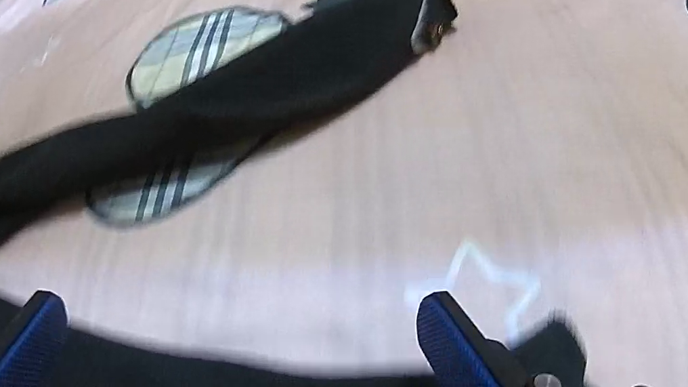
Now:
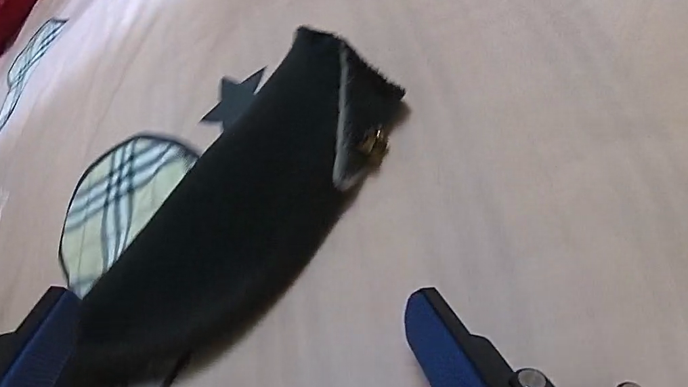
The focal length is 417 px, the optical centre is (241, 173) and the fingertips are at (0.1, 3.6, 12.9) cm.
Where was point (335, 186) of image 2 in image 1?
[411, 46]
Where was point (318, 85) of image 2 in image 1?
out of view
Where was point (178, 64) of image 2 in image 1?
out of view
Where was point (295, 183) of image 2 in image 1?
[380, 41]
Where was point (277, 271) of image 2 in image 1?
[361, 86]
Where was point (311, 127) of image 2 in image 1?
[396, 15]
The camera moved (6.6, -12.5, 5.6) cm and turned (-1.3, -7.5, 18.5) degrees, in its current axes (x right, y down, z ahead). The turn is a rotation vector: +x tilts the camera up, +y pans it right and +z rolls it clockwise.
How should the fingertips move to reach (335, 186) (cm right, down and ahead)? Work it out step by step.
Same point in image 1: (411, 46)
Lens distortion: too large to triangulate
Depth by eye: about 16.4 cm
Right of the camera = (x - centre x) * depth / focal length = (335 - 241) * 16.4 / 417 = 3.7 cm
Down from the camera = (y - centre y) * depth / focal length = (186 - 173) * 16.4 / 417 = 0.5 cm
From the fingertips = (right, down, depth) - fingertips = (3.7, 0.5, 16.4) - (0.1, 3.6, 12.9) = (3.6, -3.1, 3.5) cm
Between the fingers? no
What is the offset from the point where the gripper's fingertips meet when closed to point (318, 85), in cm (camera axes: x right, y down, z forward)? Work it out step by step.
Same point in image 1: out of view, so can't triangulate
Depth by eye: about 15.7 cm
Right of the camera = (x - centre x) * depth / focal length = (318 - 241) * 15.7 / 417 = 2.9 cm
Down from the camera = (y - centre y) * depth / focal length = (85 - 173) * 15.7 / 417 = -3.3 cm
From the fingertips = (right, down, depth) - fingertips = (2.9, -3.3, 15.7) - (0.1, 3.6, 12.9) = (2.8, -6.9, 2.8) cm
Between the fingers? no
